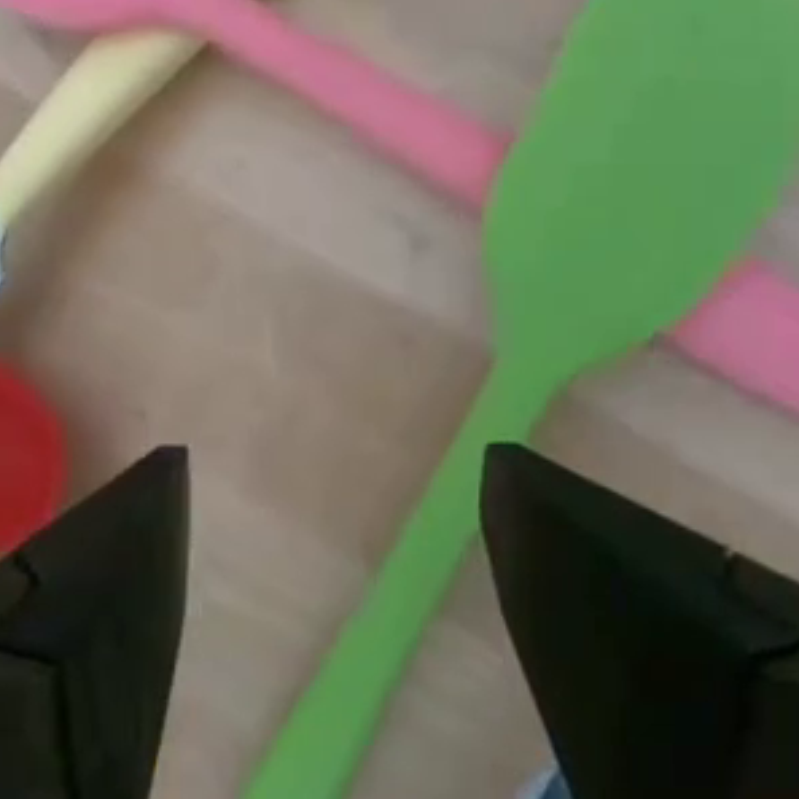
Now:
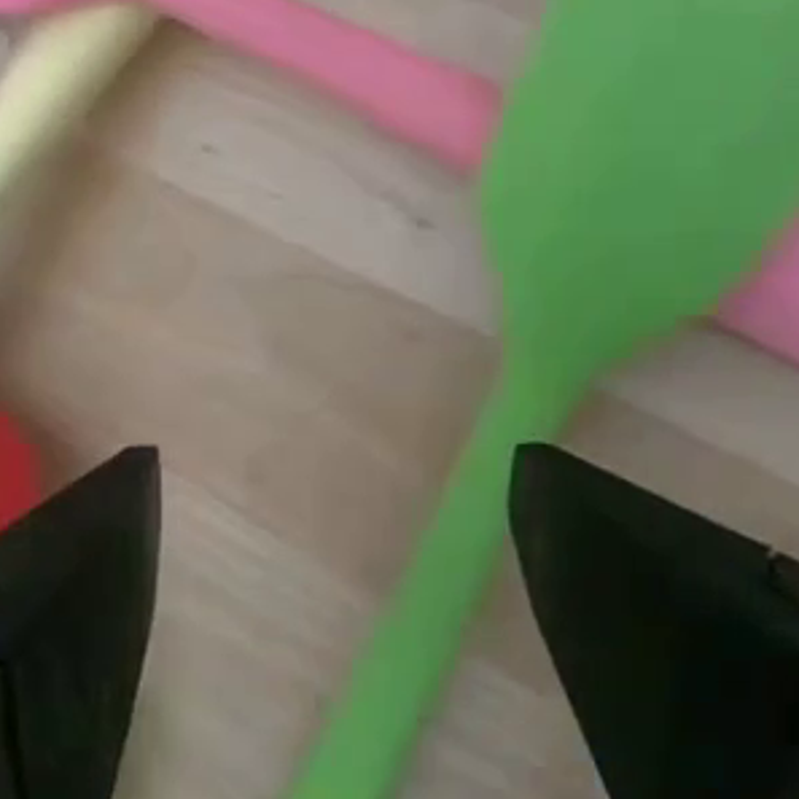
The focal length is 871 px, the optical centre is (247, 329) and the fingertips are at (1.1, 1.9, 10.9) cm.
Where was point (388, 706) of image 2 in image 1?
[374, 662]
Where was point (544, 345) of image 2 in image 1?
[526, 354]
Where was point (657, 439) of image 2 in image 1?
[616, 437]
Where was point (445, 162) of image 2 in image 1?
[453, 198]
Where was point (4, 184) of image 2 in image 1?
[49, 181]
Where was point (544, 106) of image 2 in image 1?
[545, 154]
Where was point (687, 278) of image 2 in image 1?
[652, 304]
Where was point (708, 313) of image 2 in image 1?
[661, 336]
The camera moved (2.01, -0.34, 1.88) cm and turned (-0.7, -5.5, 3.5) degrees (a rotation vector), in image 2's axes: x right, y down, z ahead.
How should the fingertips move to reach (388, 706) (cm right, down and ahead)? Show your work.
Same point in image 1: (374, 662)
Lens distortion: small
Corrected for the turn = (374, 662) rotated by (0.7, 5.5, -3.5) degrees = (480, 645)
Disparity in x = 480 - 388 = 92 px
Pixels from centre = 480 - 247 = 233 px
Depth = (focal length * move right - pixels from centre * move ahead) / disparity = (871 * 2.01 - 233 * 1.88) / 92 = (1750.71 - 438.04) / 92 = 1312.67 / 92 = 14.3 cm
Right of the camera = (x - centre x) * depth / focal length = (388 - 247) * 14.3 / 871 = 2.3 cm
Down from the camera = (y - centre y) * depth / focal length = (706 - 329) * 14.3 / 871 = 6.2 cm
From the fingertips = (right, down, depth) - fingertips = (2.3, 6.2, 14.3) - (1.1, 1.9, 10.9) = (1.2, 4.3, 3.4) cm
Would the fingertips close on that exact spot? no
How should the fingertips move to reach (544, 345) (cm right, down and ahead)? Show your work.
Same point in image 1: (526, 354)
Lens distortion: small
Corrected for the turn = (526, 354) rotated by (0.7, 5.5, -3.5) degrees = (622, 324)
Disparity in x = 622 - 544 = 78 px
Pixels from centre = 622 - 247 = 375 px
Depth = (focal length * move right - pixels from centre * move ahead) / disparity = (871 * 2.01 - 375 * 1.88) / 78 = (1750.71 - 705) / 78 = 1045.71 / 78 = 13.4 cm
Right of the camera = (x - centre x) * depth / focal length = (544 - 247) * 13.4 / 871 = 4.6 cm
Down from the camera = (y - centre y) * depth / focal length = (345 - 329) * 13.4 / 871 = 0.2 cm
From the fingertips = (right, down, depth) - fingertips = (4.6, 0.2, 13.4) - (1.1, 1.9, 10.9) = (3.5, -1.7, 2.5) cm
Would the fingertips close on that exact spot? no
